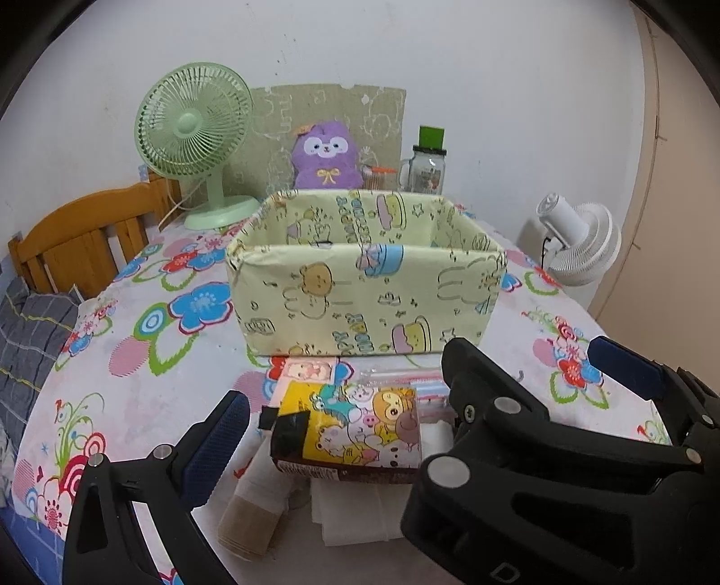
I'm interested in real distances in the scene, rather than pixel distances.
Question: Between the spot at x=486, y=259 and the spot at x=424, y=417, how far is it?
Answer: Approximately 11.2 centimeters.

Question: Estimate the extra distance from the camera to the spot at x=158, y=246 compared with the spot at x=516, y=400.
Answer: Approximately 33.3 centimeters.

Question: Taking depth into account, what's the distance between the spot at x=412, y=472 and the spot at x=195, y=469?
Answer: Approximately 9.3 centimeters.

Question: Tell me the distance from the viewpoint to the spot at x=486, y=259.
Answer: Approximately 17.1 centimeters.

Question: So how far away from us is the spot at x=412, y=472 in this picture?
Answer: Approximately 11.2 centimeters.

